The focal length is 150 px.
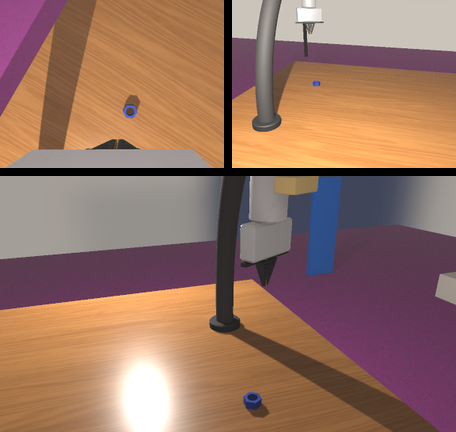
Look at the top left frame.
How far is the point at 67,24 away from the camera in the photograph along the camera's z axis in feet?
1.36

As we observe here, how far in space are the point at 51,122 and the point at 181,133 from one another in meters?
0.34

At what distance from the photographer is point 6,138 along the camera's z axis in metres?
0.43

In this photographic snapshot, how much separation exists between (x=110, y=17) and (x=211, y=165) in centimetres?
47.1

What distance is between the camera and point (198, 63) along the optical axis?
15.08 inches

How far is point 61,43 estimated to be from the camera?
0.42 metres

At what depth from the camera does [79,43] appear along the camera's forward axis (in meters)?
0.41

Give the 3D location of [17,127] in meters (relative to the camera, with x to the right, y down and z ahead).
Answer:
(-0.248, 0.115, 0.427)

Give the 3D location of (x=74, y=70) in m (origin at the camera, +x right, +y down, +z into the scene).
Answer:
(-0.097, -0.036, 0.413)

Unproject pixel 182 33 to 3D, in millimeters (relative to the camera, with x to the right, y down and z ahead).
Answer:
(183, -133, 388)

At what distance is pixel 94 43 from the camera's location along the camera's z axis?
0.41 m

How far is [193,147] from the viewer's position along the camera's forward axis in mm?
383

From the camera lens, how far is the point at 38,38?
112.1 centimetres

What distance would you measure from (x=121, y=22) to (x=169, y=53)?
0.486 ft

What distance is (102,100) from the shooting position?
406 mm
